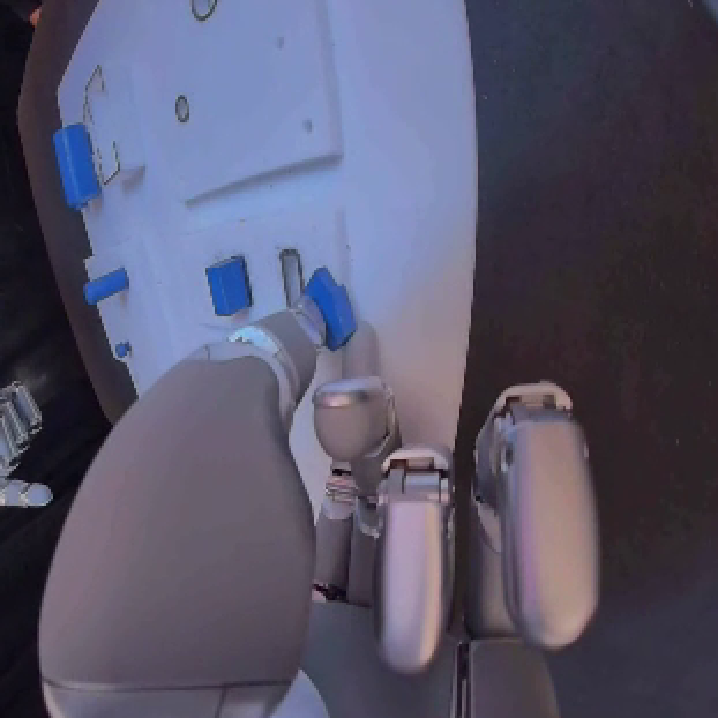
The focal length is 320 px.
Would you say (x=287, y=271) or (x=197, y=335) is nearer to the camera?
(x=287, y=271)

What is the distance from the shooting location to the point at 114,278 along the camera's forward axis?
203 mm

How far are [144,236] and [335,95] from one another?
0.181 meters

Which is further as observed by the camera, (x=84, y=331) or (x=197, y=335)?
(x=84, y=331)

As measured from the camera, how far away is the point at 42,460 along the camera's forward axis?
700 millimetres

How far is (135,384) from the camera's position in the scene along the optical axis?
32.1cm

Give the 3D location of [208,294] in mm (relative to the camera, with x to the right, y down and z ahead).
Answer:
(-89, -33, 175)

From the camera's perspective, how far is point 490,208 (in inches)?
4.08

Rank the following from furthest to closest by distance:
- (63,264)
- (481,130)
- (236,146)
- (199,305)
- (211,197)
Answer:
(63,264), (199,305), (211,197), (236,146), (481,130)

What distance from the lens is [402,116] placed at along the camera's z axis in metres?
0.103

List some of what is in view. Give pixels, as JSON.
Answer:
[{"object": "board", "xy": [312, 49]}]

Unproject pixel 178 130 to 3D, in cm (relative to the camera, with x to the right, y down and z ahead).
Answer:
(-9.2, -10.6, 14.1)

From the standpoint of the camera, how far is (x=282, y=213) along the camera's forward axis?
13.2 centimetres

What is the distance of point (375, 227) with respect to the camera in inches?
4.83

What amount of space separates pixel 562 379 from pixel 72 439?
1.307m

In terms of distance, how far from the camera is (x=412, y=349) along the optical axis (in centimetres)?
13.5

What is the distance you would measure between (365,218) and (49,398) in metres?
1.222

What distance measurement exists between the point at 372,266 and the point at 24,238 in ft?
3.618
